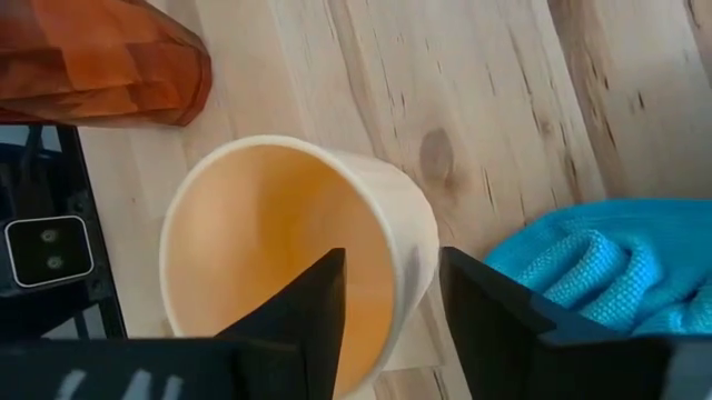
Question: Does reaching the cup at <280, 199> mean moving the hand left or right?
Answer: left

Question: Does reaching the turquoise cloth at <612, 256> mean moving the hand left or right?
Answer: right

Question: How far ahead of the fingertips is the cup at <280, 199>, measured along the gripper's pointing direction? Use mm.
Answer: 36

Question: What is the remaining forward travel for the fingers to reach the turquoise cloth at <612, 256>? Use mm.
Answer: 23

